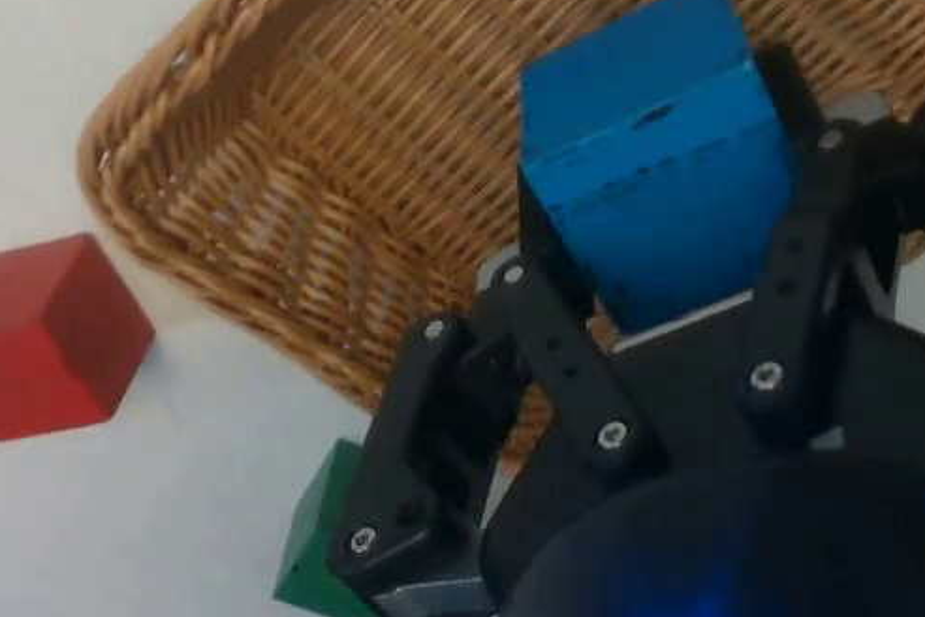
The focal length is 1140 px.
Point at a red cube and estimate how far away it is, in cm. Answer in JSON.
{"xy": [40, 335], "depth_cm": 37.9}
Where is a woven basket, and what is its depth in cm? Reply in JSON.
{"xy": [303, 157], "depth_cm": 37.2}
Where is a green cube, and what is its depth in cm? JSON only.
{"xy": [309, 587], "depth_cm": 45.7}
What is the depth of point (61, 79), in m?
0.377
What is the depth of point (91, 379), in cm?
39.8
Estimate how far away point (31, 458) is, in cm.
49.2
